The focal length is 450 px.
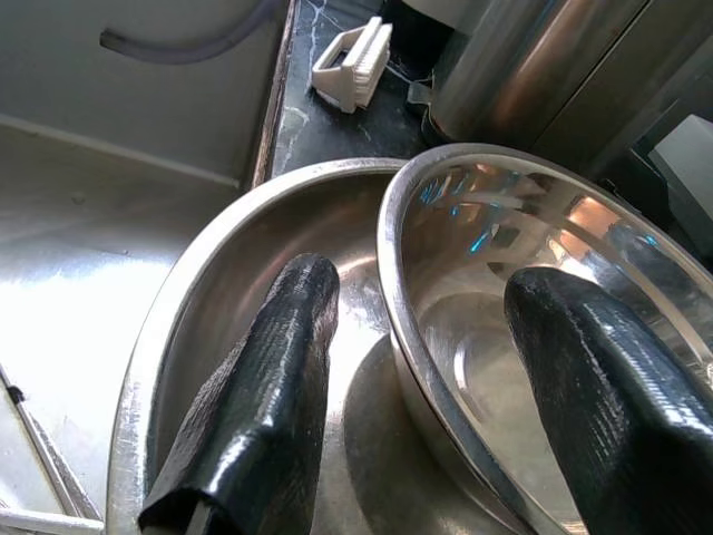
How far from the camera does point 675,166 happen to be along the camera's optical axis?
17.15 inches

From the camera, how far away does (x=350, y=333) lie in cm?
14.4

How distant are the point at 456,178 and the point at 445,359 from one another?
0.201 feet

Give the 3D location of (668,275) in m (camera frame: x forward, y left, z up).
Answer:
(0.159, -0.113, -0.006)

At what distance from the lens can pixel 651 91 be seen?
0.21 meters

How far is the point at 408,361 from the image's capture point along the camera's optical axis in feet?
0.29

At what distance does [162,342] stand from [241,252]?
0.04 meters

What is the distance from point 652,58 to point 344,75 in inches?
5.61

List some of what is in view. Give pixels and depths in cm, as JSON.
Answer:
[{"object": "steel bowl", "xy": [479, 346], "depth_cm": 15.5}]

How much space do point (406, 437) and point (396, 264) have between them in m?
0.06

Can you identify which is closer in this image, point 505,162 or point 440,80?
point 505,162

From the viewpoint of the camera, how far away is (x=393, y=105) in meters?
0.27

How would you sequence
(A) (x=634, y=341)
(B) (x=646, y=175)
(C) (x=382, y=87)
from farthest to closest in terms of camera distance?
(B) (x=646, y=175), (C) (x=382, y=87), (A) (x=634, y=341)

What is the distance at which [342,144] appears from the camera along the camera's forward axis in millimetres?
225

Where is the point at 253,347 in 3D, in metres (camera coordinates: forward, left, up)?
(0.065, 0.015, -0.013)

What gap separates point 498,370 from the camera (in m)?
0.15

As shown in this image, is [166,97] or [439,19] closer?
[439,19]

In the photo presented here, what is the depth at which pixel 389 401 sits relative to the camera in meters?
0.13
